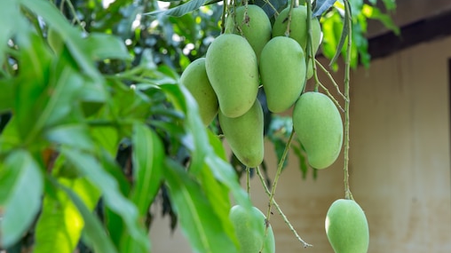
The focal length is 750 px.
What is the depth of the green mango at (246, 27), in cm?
77.6
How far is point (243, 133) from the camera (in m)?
0.737
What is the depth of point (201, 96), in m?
0.756
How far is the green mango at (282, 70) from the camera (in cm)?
71.7
